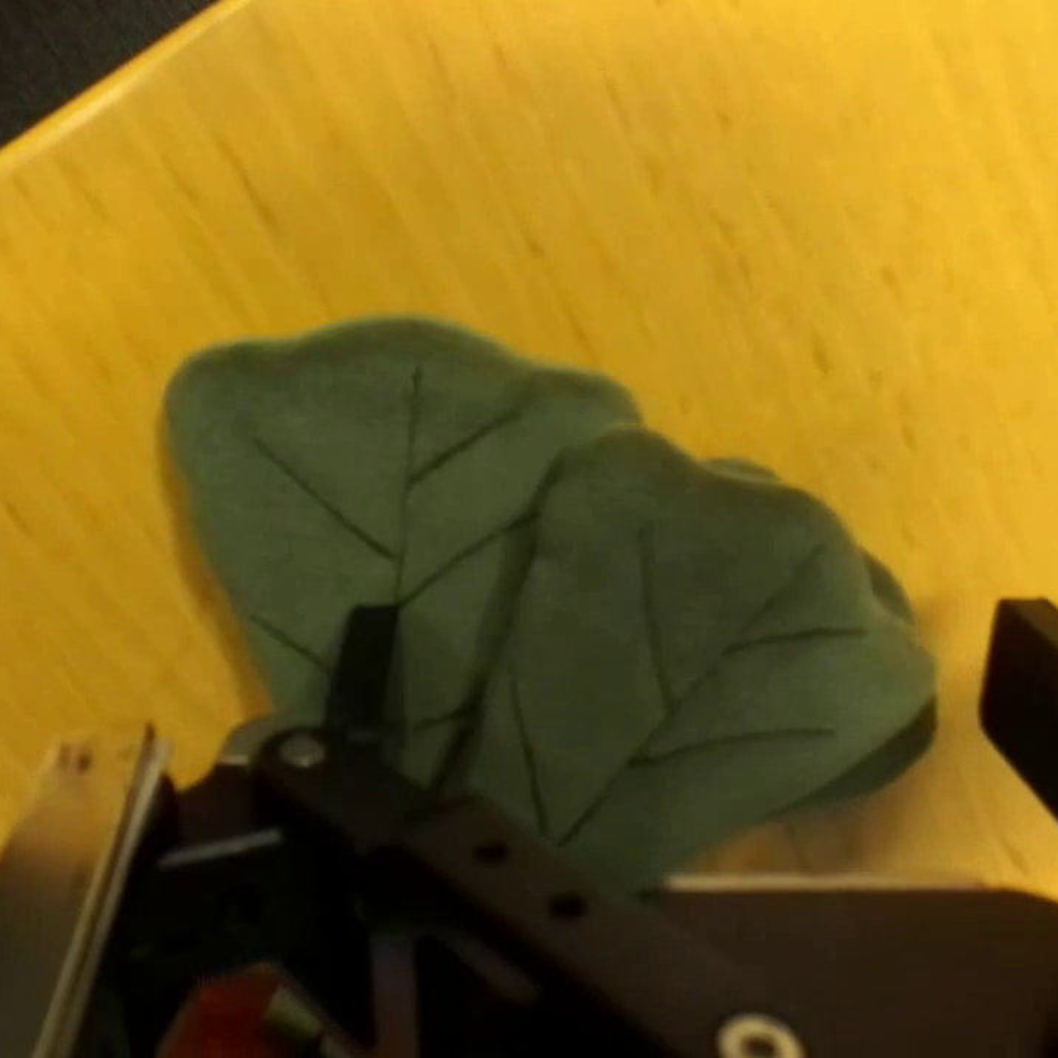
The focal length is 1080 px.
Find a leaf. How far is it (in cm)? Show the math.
Pixel: (366, 435)
Edges: (169, 389), (517, 585)
Size in pixels = sqrt((517 - 169)^2 + (585 - 389)^2) = 399 px
True size ≈ 5.7 cm
Depth = focal length * true size / size in pixels = 1080 * 5.7 / 399 = 15.4 cm
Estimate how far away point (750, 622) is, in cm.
15.6
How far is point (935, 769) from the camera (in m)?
0.19
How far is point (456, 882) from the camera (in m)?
0.09
